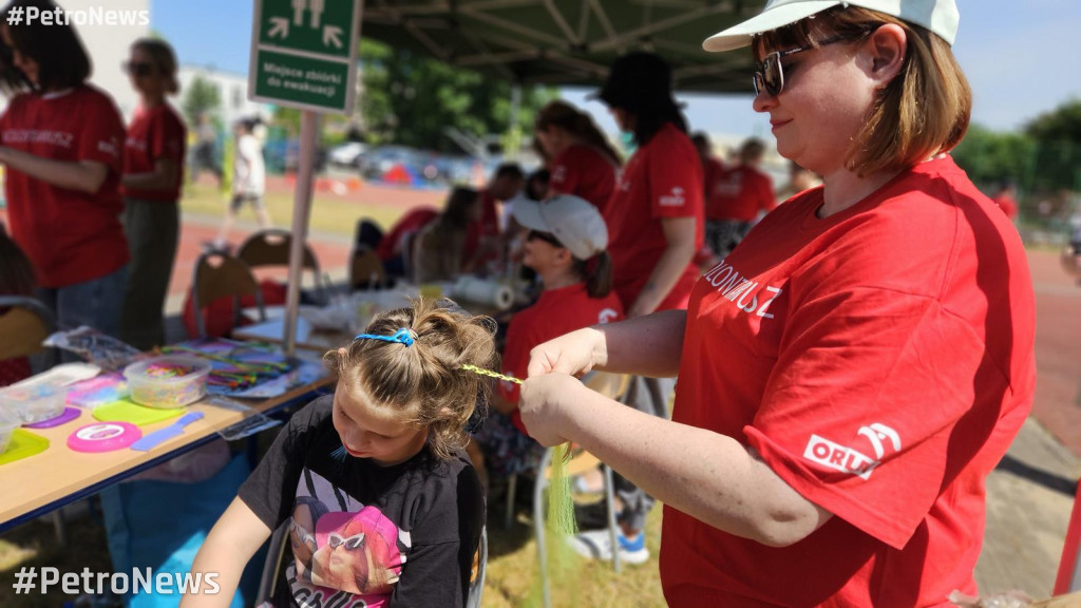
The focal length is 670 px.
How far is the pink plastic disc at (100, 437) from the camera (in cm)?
179.1
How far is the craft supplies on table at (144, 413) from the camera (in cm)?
195.6
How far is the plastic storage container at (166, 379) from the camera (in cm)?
202.7
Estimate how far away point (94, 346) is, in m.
2.258
